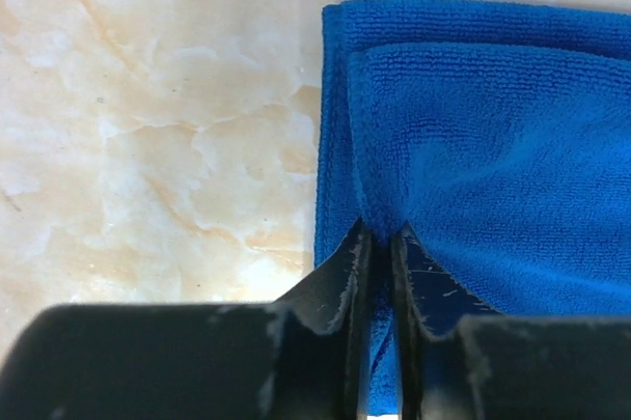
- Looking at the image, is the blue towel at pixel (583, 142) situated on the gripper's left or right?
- Right.
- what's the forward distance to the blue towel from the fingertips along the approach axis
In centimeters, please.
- 2.4 cm.
